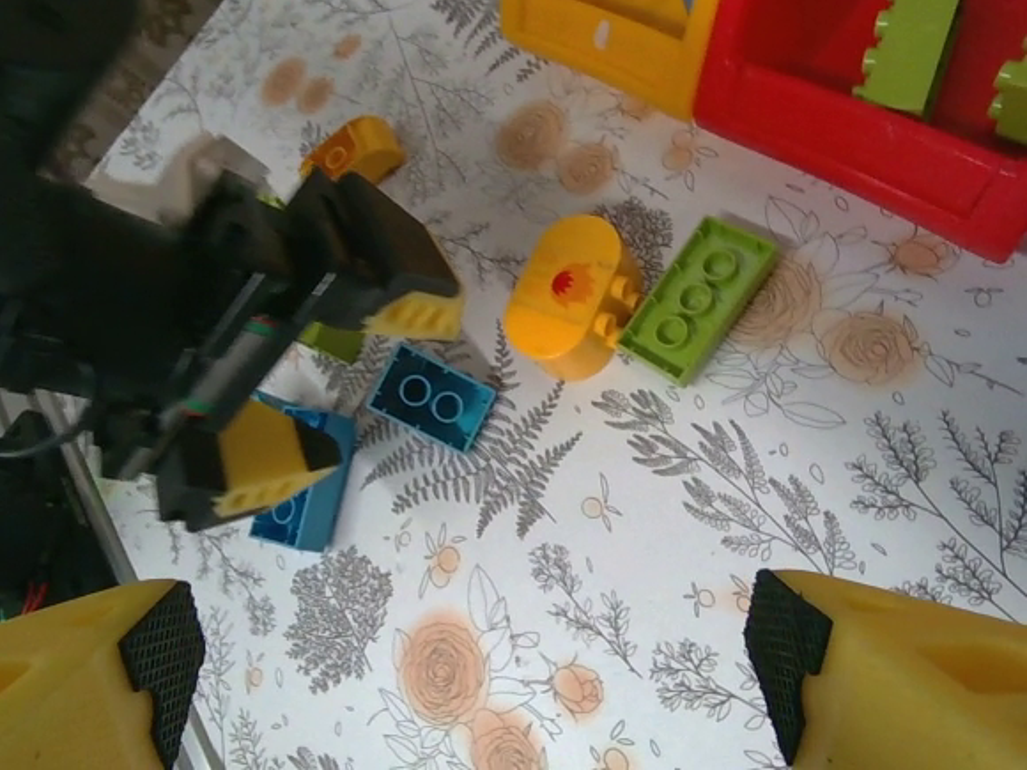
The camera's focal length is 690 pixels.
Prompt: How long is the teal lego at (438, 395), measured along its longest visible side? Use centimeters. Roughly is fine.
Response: About 5 cm, I think.

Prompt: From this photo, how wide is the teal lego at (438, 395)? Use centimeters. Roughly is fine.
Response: Around 3 cm, I'd say.

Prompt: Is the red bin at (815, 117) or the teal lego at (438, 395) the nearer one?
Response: Closer: the red bin

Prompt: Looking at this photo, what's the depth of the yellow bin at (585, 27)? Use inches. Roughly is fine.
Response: It's about 12 in away.

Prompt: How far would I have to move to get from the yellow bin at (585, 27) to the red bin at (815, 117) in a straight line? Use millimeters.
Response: Straight line: 113 mm.

